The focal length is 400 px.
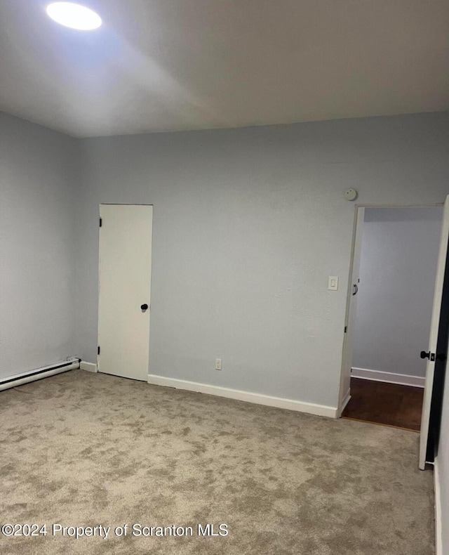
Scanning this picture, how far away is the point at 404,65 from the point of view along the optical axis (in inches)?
89.0

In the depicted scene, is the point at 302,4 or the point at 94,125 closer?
the point at 302,4

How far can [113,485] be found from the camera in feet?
7.94

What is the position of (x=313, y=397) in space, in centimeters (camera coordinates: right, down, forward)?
(81, 108, 360)

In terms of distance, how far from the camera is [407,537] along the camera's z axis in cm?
210

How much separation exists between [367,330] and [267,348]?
1.96m

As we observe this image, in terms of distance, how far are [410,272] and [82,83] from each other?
405cm

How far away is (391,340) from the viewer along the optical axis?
16.2 feet

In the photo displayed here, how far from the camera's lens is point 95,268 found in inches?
177

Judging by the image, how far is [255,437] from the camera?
10.2 ft

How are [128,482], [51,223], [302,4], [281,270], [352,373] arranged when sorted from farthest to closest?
[352,373]
[51,223]
[281,270]
[128,482]
[302,4]

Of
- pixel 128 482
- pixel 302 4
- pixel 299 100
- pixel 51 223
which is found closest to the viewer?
pixel 302 4

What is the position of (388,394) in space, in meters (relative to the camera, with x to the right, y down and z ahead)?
(1.84, 1.31, 4.48)

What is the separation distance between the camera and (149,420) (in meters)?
3.35

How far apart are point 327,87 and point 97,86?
5.21 feet

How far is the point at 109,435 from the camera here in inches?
120

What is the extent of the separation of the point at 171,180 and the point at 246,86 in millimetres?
1554

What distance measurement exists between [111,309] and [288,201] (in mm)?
2268

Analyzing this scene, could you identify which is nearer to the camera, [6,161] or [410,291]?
[6,161]

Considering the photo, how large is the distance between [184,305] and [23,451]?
187 cm

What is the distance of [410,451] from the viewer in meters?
3.01

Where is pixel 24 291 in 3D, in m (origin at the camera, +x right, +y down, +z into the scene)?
(-2.00, 0.14, 4.01)

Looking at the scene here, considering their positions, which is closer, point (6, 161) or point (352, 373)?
point (6, 161)
